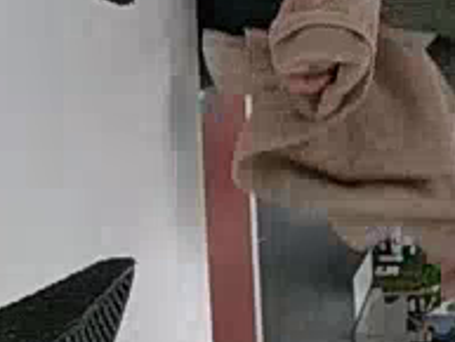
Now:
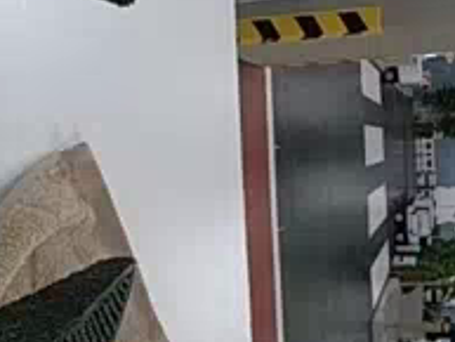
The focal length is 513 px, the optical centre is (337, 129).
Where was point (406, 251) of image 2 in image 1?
[389, 260]
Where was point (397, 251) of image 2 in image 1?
[380, 261]
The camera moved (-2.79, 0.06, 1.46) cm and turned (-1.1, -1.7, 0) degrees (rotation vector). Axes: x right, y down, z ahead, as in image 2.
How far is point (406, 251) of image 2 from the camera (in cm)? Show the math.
Same point in image 1: (389, 260)
Lens distortion: small
Without the rotation = (389, 260) rotated by (1.1, 1.7, 0) degrees = (404, 250)
Disparity in x = 404 − 406 = -2 px, too small to triangulate
Estimated depth ≈ 878.2 cm
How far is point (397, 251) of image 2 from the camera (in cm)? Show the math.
Same point in image 1: (380, 261)
Lens distortion: small
Without the rotation = (380, 261) rotated by (1.1, 1.7, 0) degrees = (395, 251)
Disparity in x = 395 − 397 = -2 px, too small to triangulate
Estimated depth ≈ 881.7 cm
